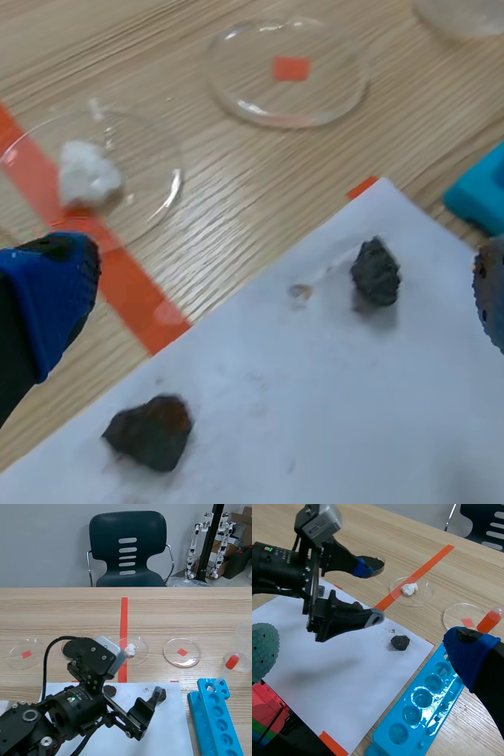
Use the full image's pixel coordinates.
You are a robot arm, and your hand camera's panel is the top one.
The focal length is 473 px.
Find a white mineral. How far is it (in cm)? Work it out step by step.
Position in the image: (88, 175)
Opposite edges: (57, 174), (122, 174)
Size in the image = 122 - 57 = 65 px
Real size ≈ 2.8 cm
Depth = focal length × real size / size in the image = 473 × 2.8 / 65 = 20.4 cm
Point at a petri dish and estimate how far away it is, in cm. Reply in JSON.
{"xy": [287, 68], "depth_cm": 27.0}
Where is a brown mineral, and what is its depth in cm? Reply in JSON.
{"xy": [151, 427], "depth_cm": 14.9}
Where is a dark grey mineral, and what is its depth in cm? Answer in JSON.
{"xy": [374, 273], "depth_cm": 18.2}
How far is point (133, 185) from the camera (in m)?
0.224
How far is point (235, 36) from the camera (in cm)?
28.4
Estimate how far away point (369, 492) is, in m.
0.157
